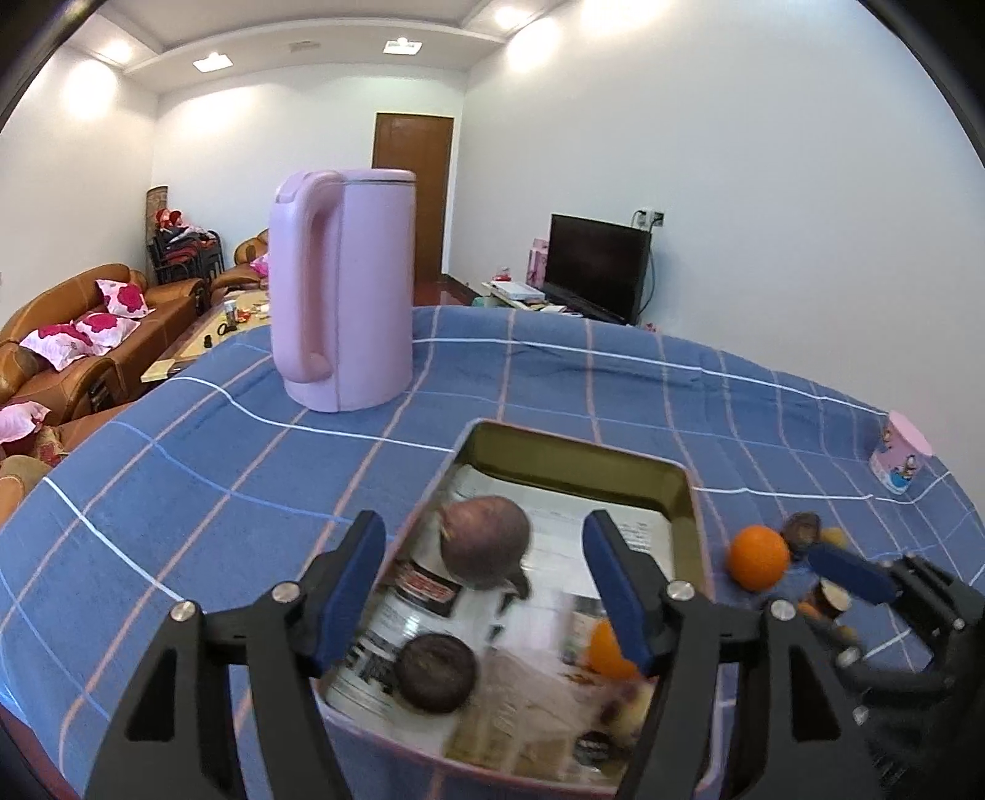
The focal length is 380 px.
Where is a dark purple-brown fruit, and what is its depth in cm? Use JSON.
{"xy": [484, 532], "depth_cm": 16.7}
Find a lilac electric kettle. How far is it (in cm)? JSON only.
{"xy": [340, 260], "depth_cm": 26.0}
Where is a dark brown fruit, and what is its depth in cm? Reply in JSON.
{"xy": [436, 671], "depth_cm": 12.5}
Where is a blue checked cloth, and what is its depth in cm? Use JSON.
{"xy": [210, 493], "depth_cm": 21.3}
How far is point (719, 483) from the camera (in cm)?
28.2
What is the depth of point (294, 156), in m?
2.81
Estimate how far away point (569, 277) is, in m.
1.91
